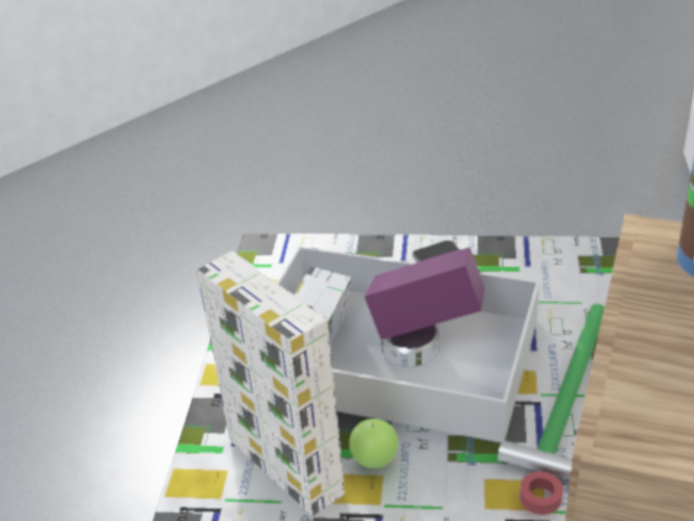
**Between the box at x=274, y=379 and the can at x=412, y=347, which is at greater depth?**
Probably the can.

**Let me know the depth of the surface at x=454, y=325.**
It's 4.9 feet away.

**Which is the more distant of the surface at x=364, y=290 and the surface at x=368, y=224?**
The surface at x=368, y=224 lies farther out.

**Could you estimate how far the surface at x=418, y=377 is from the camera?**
About 4.6 feet.

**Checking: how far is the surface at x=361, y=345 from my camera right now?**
About 4.8 feet from the camera.

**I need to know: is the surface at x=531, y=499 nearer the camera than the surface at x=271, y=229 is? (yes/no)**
yes

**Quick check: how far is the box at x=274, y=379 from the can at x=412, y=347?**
Around 1.1 feet, point to point.

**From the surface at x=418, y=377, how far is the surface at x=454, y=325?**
About 0.4 feet.

